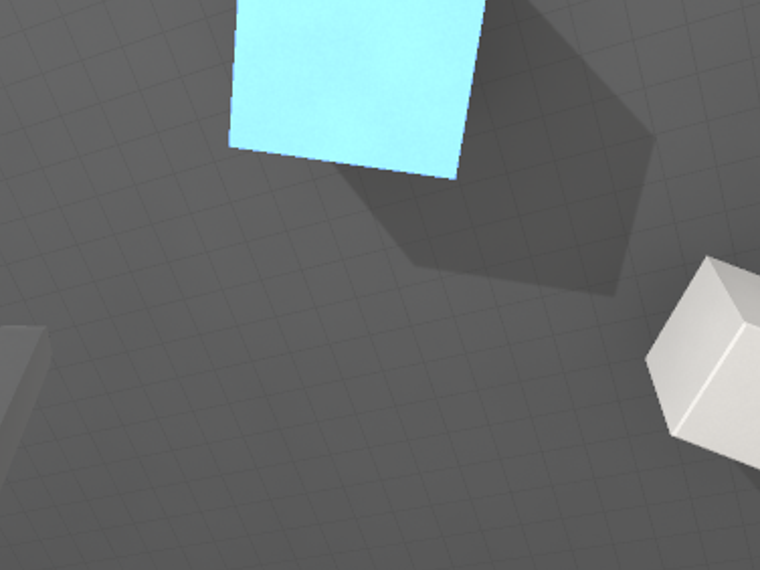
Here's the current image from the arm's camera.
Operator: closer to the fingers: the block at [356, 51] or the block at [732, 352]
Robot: block at [356, 51]
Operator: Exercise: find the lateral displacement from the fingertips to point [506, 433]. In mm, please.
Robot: right: 44
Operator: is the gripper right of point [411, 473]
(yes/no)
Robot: No.
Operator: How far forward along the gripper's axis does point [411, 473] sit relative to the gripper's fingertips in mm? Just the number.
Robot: 109
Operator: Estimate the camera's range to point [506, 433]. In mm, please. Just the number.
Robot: 272
